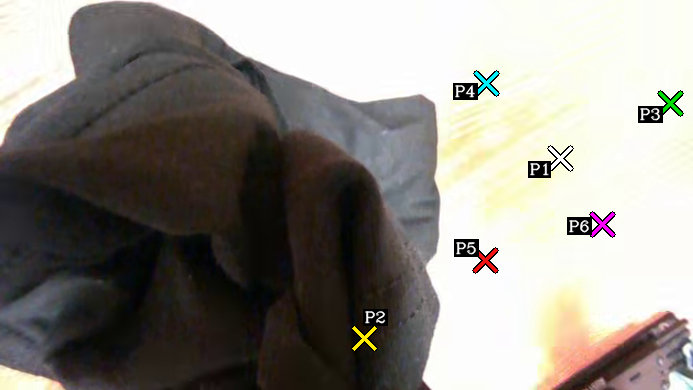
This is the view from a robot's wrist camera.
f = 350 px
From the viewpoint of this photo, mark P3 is 13.4in away.
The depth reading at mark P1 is 12.6in.
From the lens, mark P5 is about 12.7in away.
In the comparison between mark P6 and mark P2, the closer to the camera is mark P2.
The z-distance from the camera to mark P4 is 11.2in.
